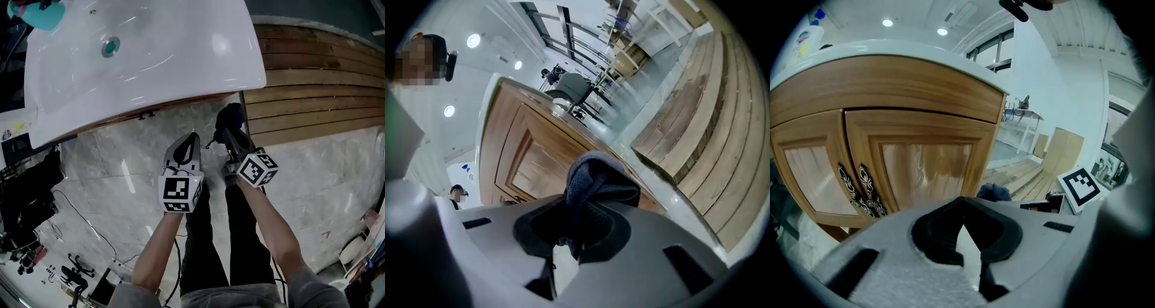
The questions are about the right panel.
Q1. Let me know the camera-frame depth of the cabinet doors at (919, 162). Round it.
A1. 0.15 m from the camera.

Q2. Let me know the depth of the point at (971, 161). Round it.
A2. 0.21 m from the camera.

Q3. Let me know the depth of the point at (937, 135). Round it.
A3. 0.14 m from the camera.

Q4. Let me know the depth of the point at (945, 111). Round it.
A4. 0.13 m from the camera.

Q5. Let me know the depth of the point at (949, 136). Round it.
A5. 0.16 m from the camera.

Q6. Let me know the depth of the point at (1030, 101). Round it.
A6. 1.75 m from the camera.

